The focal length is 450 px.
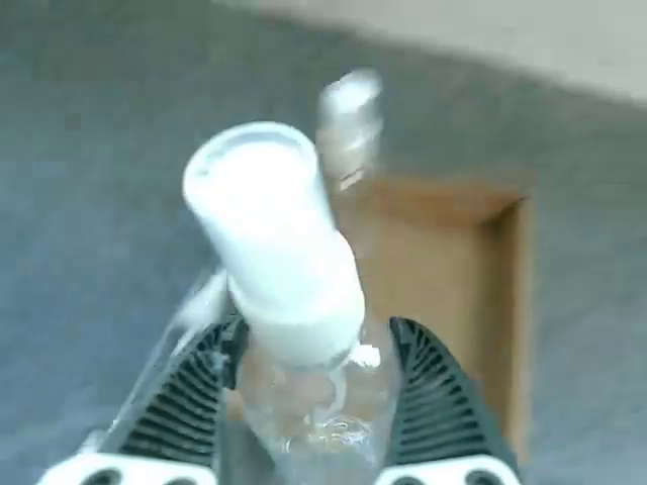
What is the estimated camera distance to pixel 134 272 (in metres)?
0.313

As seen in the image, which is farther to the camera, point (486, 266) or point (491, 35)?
point (491, 35)

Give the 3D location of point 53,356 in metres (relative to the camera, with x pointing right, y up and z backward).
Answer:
(-0.179, -0.072, -0.291)

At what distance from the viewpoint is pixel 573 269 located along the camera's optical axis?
30.3cm

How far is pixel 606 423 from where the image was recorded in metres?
0.263

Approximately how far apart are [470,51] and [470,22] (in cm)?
2.6

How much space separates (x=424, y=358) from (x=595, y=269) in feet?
0.821

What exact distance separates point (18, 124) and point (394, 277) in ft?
1.079

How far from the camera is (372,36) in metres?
0.397

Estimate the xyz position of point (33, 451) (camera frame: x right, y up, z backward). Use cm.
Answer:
(-17.7, -12.2, -26.7)

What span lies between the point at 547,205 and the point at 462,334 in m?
0.115

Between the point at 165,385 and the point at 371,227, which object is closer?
the point at 165,385

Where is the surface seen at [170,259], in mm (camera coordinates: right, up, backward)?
(-114, -11, -317)

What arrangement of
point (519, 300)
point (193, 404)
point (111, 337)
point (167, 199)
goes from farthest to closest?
point (167, 199) > point (111, 337) > point (519, 300) > point (193, 404)

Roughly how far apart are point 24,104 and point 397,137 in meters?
0.311

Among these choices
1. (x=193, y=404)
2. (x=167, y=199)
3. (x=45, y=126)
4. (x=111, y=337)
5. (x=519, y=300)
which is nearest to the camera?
(x=193, y=404)

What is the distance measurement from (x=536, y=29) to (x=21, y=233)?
40.6 cm

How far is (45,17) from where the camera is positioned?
0.424 meters

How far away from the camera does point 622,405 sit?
267mm

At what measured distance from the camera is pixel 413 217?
0.321 meters

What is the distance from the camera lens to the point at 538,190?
328 mm

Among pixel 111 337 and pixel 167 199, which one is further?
pixel 167 199

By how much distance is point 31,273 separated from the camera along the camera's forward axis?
1.037 ft
